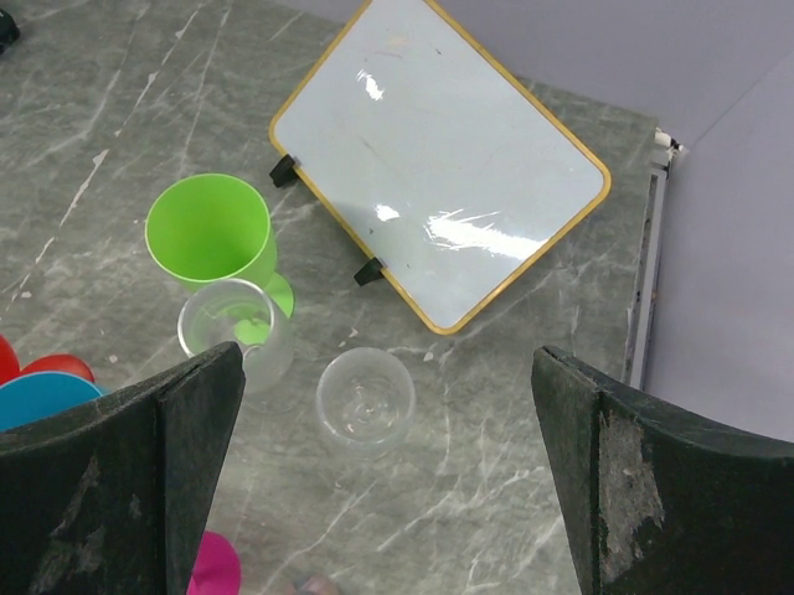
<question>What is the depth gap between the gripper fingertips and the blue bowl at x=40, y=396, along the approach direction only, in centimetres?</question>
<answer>6.2 centimetres or so.</answer>
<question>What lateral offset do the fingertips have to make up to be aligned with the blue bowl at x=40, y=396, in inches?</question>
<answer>9.0 inches left, approximately.</answer>
